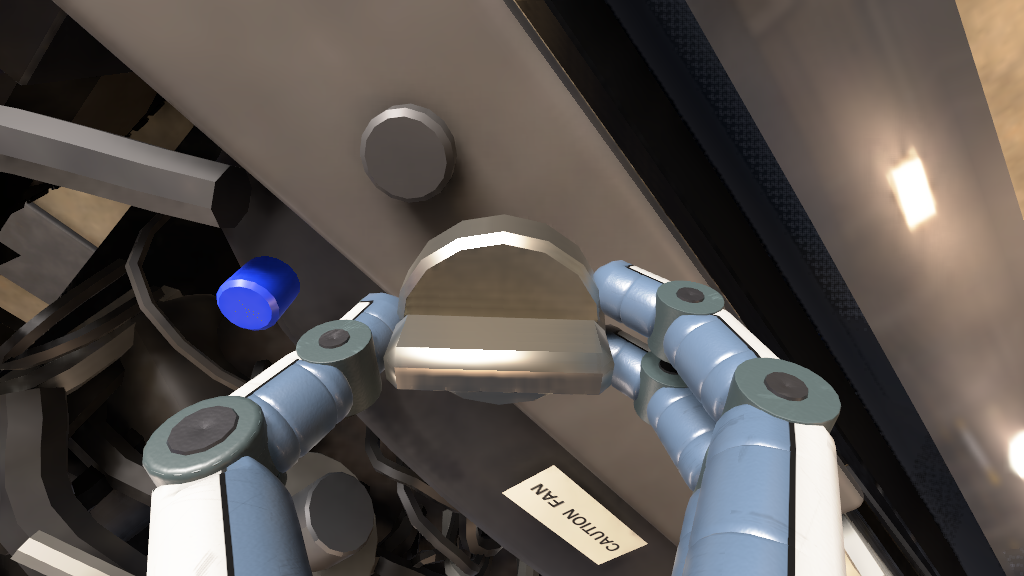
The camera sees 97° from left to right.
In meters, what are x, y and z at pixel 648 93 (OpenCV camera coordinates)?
(0.057, -0.081, 0.189)

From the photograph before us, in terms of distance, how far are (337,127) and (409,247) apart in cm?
4.4

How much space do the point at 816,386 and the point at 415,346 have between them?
7.2cm

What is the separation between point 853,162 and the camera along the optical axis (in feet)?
0.448

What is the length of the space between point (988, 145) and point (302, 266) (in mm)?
279

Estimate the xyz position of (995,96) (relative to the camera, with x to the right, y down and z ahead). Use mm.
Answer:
(1188, -471, 1111)

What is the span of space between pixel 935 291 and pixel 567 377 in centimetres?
15.2

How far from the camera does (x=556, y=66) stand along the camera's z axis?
13.4 cm

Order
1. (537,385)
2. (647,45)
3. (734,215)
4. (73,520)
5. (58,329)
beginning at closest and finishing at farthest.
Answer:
(537,385) < (647,45) < (734,215) < (73,520) < (58,329)

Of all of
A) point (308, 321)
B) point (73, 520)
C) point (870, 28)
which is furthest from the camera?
point (73, 520)

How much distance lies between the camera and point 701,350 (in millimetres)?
82

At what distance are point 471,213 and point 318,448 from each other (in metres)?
0.391

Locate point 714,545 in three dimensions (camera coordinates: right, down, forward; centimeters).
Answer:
(2.3, 2.9, 5.1)

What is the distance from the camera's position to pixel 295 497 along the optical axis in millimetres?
334

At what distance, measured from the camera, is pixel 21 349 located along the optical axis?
0.933 feet

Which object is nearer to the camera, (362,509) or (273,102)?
(273,102)

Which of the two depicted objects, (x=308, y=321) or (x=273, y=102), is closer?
(x=273, y=102)

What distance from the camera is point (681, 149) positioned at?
0.201 metres

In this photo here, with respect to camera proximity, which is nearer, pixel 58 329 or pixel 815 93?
pixel 815 93

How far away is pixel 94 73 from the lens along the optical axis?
0.898ft

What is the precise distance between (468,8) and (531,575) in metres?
0.506

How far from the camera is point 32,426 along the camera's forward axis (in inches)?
10.93

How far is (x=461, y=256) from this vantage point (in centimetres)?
9.9
